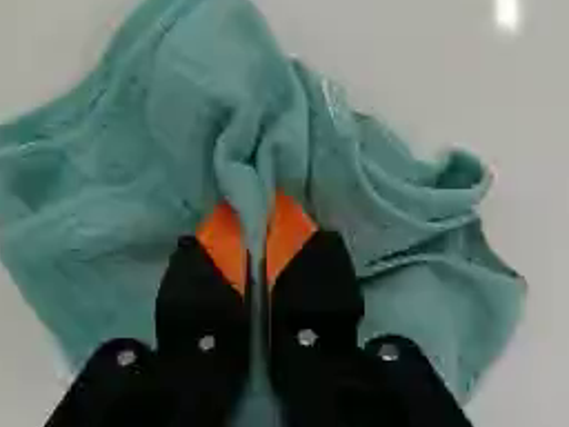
The z-distance from the camera to the point at (x=81, y=14) is 0.23m.
The scene depth at the point at (x=363, y=388) is 0.13m.
From the camera's viewpoint, the closer of the point at (x=510, y=12) and the point at (x=250, y=232) is the point at (x=250, y=232).
From the lens, the point at (x=310, y=339) is about 0.13m away.
The point at (x=36, y=70) appears at a camera distance of 0.22m.
